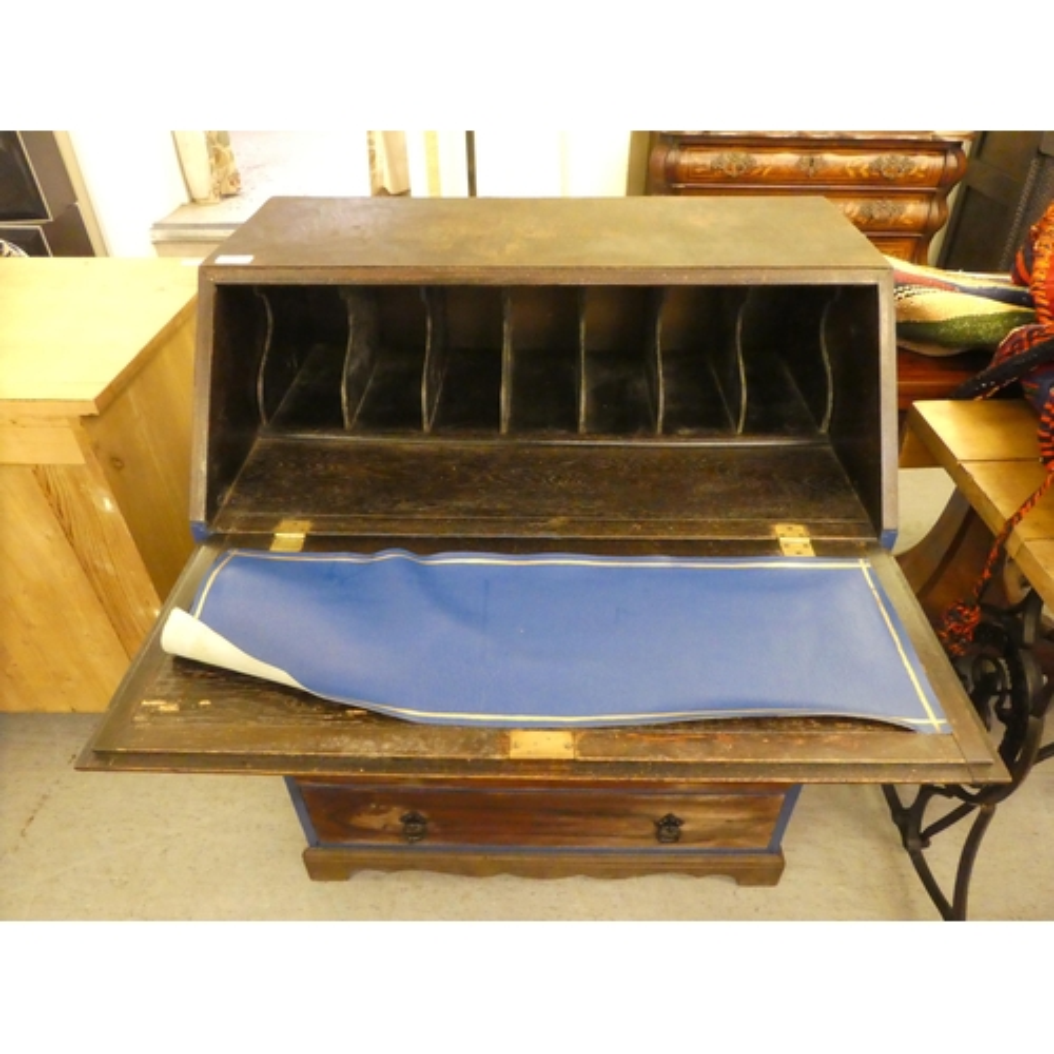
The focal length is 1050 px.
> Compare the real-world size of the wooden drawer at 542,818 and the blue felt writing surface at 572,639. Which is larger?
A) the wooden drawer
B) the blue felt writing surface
B) the blue felt writing surface
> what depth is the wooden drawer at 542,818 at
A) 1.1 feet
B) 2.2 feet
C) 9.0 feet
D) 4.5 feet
D) 4.5 feet
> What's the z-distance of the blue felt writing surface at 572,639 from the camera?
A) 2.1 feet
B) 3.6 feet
B) 3.6 feet
